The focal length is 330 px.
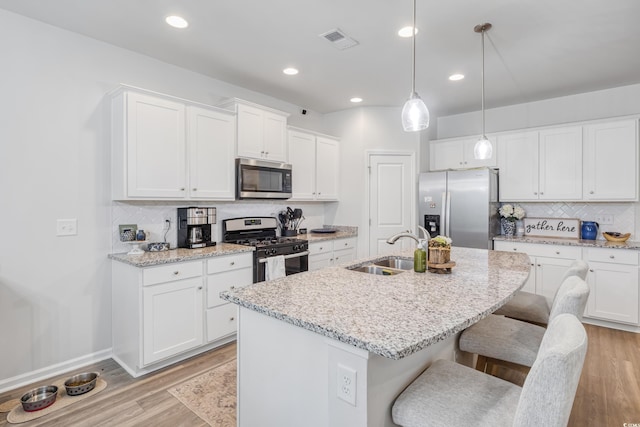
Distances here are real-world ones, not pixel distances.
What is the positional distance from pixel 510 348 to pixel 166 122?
2.97 meters

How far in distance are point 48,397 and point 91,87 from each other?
2325 mm

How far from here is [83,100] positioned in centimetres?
272

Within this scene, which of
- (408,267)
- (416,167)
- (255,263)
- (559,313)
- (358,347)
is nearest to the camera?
(358,347)

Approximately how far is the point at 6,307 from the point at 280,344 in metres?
2.28

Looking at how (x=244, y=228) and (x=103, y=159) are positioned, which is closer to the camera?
(x=103, y=159)

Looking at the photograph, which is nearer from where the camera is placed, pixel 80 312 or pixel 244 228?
pixel 80 312

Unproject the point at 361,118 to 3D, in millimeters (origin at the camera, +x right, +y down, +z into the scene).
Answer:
(583, -1335, 4680)

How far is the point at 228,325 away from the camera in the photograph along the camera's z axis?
122 inches

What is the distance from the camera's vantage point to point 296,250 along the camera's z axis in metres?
3.69

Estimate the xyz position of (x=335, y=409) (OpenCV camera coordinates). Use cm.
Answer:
(6, 70, 119)

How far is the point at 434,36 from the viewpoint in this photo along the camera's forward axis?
269 cm

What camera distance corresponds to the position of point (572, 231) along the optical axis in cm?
411

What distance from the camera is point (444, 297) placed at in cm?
154

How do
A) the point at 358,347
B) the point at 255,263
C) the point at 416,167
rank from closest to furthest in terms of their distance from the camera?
the point at 358,347
the point at 255,263
the point at 416,167

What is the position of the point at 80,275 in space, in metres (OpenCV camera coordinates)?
(-1.95, 0.51, 2.71)

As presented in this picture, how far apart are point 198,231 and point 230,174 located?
65 cm

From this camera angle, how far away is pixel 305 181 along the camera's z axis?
4.40m

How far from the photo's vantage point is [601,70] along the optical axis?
3371mm

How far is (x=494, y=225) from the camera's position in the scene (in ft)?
14.0

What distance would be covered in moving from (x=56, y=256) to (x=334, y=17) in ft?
9.18

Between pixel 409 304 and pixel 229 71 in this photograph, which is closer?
pixel 409 304

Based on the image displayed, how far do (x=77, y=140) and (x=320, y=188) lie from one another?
2.76 meters
